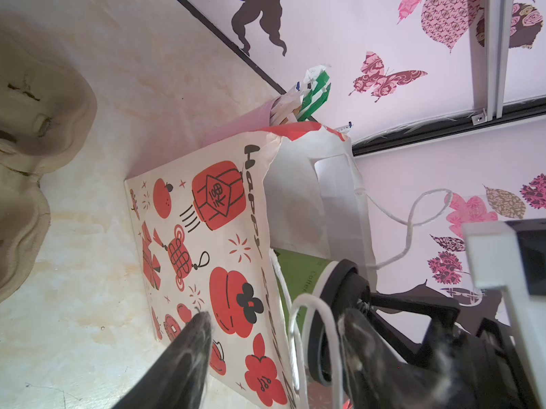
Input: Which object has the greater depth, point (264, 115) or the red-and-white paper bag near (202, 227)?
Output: Probably point (264, 115).
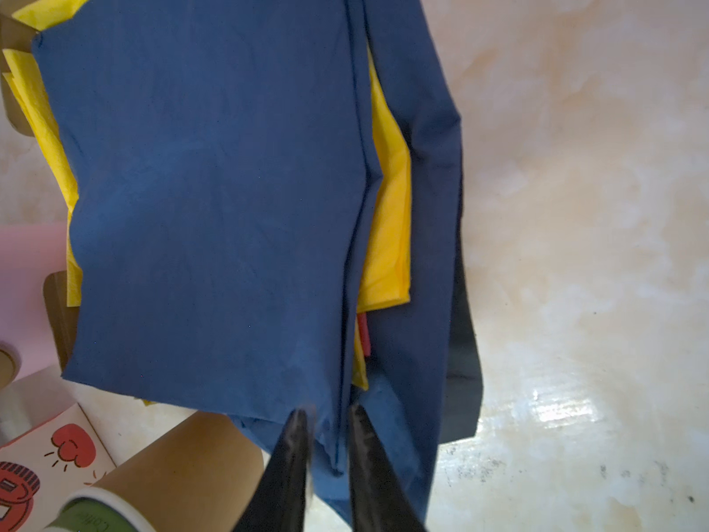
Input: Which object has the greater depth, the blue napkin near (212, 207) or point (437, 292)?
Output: Probably the blue napkin near (212, 207).
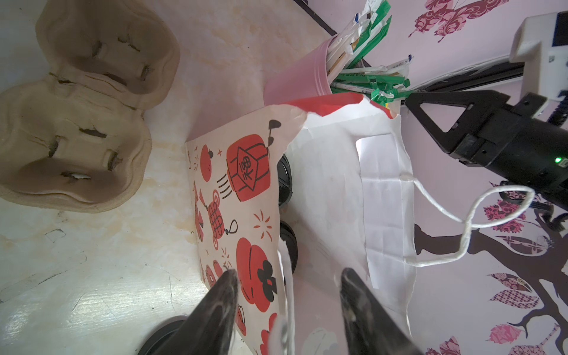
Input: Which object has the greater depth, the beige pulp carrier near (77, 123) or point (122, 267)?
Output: Probably point (122, 267).
